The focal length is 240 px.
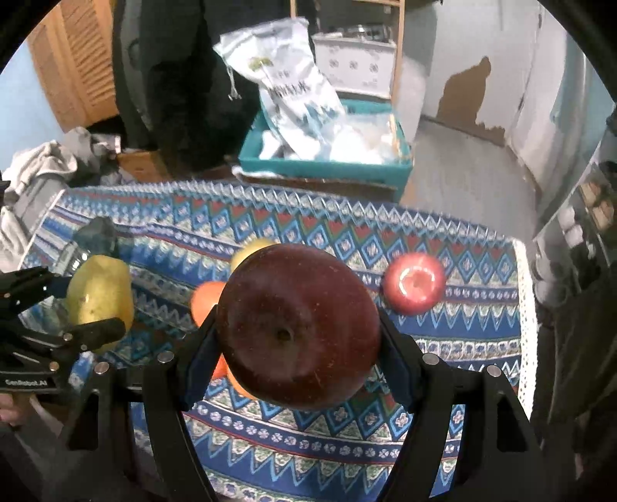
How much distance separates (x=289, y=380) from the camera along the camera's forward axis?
71 mm

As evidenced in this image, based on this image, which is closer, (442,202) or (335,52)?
(335,52)

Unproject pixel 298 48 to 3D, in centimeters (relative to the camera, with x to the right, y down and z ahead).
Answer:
(0.1, -46.5, 40.4)

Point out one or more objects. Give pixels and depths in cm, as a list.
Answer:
- dark red apple (299, 326): 7.2 cm

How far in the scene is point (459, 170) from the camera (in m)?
0.944

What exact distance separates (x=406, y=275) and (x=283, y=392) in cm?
19.8

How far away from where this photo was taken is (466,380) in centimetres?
5.8

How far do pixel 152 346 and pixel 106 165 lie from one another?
0.981m

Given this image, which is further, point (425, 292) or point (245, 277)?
point (425, 292)

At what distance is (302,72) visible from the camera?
1.474 feet

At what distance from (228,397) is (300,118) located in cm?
50.1

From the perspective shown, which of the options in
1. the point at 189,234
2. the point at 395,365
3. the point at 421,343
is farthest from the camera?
the point at 189,234

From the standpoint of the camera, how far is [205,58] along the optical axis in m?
0.405

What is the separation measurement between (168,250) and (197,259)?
4.9 centimetres

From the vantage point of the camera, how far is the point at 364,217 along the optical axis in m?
0.315

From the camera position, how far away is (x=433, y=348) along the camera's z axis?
0.769 feet

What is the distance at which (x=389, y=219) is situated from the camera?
12.21 inches

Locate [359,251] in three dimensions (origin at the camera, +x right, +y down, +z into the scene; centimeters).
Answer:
(8.0, 0.3, 30.6)
